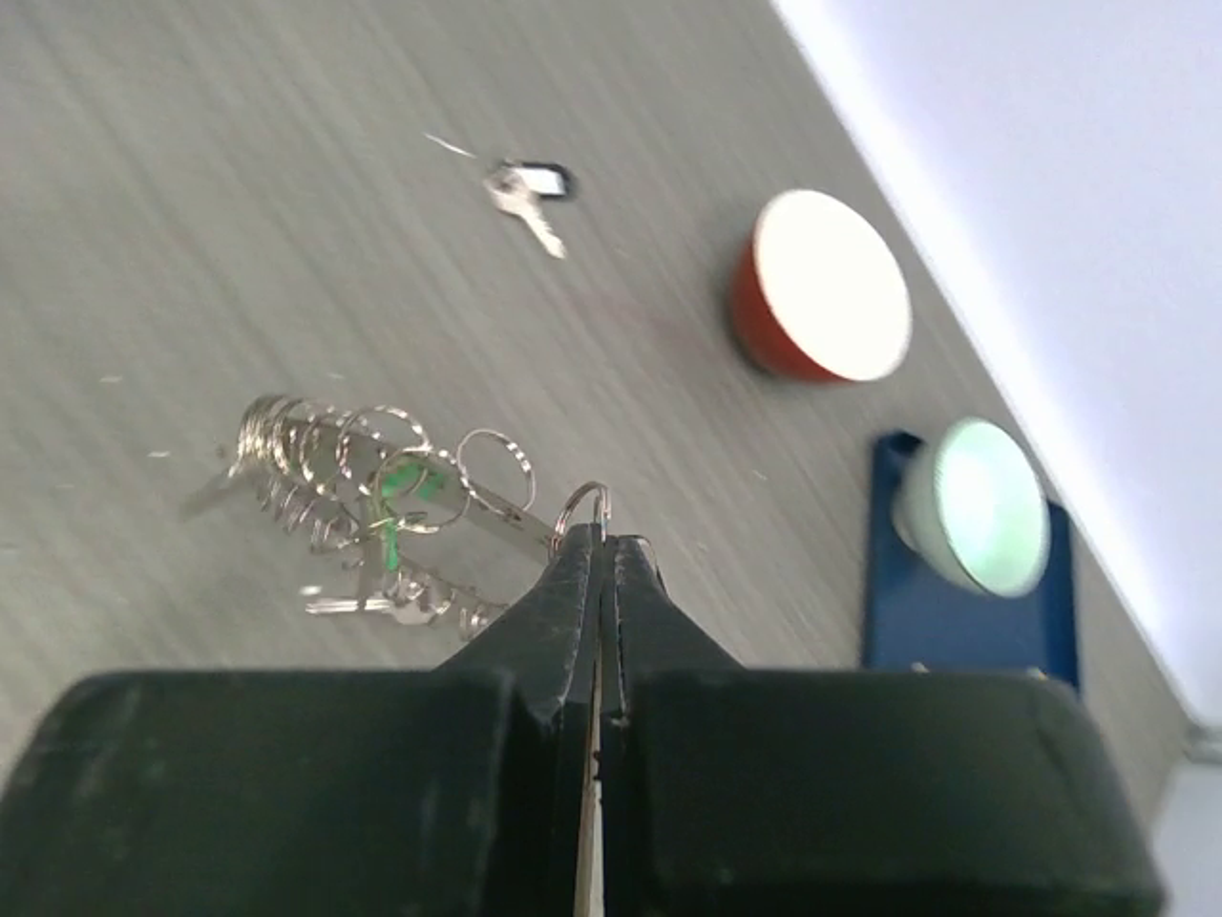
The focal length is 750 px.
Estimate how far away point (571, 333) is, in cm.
40.4
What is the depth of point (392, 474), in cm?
33.5
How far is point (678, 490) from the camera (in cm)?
41.7
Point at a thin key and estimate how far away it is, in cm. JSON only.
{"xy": [506, 186], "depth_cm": 40.2}
